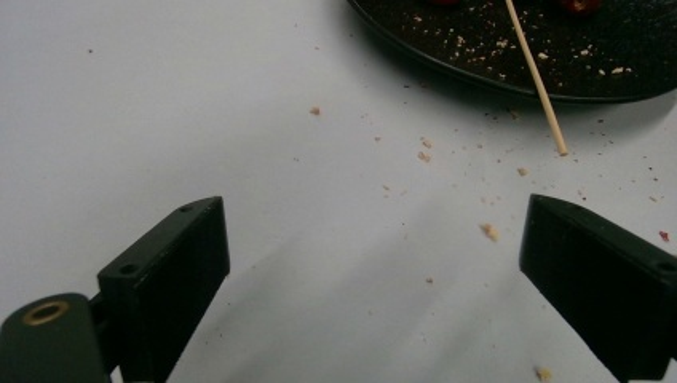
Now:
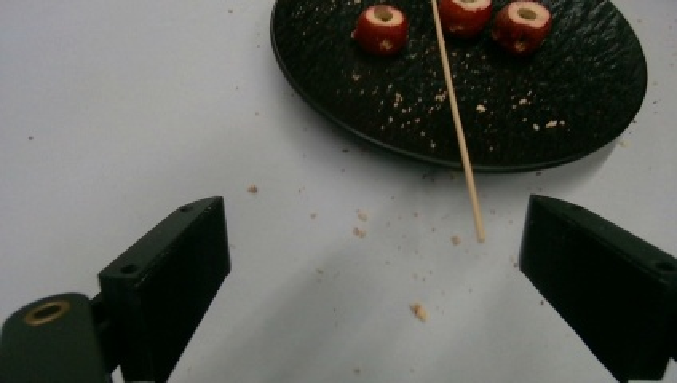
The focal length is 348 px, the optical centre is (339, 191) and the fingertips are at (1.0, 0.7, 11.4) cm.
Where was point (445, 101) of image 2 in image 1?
[507, 47]
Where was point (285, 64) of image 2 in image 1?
out of view
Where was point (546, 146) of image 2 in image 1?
[616, 85]
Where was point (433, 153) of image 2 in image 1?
[504, 81]
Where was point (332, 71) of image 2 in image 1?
[395, 10]
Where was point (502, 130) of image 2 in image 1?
[567, 73]
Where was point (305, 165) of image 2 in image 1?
[367, 94]
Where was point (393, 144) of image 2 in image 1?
[464, 69]
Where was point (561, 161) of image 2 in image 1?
[632, 98]
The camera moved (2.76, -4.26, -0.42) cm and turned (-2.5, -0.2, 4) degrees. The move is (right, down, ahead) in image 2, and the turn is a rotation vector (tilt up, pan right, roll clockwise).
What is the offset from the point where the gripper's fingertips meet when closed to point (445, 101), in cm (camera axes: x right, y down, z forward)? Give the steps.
Match in image 1: (507, 47)
Lens distortion: small
Without the rotation = (507, 47) rotated by (2.5, 0.2, -4) degrees = (501, 17)
Disparity in y = 17 - 101 = -84 px
Pixels from centre = 17 - 191 = -174 px
Depth = (focal length × move down - pixels from centre × move ahead) / disparity = (348 × (-4.26) - (-174) × (-0.42)) / (-84) = (-1482.48 - 73.08) / (-84) = -1555.56 / (-84) = 18.5 cm
Right of the camera = (x - centre x) × depth / focal length = (445 - 339) × 18.5 / 348 = 5.6 cm
Down from the camera = (y - centre y) × depth / focal length = (101 - 191) × 18.5 / 348 = -4.8 cm
From the fingertips = (right, down, depth) - fingertips = (5.6, -4.8, 18.5) - (1.0, 0.7, 11.4) = (4.6, -5.5, 7.1) cm
Between the fingers? no
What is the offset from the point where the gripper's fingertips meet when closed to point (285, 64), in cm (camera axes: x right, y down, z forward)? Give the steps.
Match in image 1: out of view, so can't triangulate
Estimated depth ≈ 17.6 cm
Right of the camera = (x - centre x) × depth / focal length = (285 - 339) × 17.6 / 348 = -2.7 cm
Down from the camera = (y - centre y) × depth / focal length = (64 - 191) × 17.6 / 348 = -6.4 cm
From the fingertips = (right, down, depth) - fingertips = (-2.7, -6.4, 17.6) - (1.0, 0.7, 11.4) = (-3.7, -7.1, 6.2) cm
Between the fingers? no
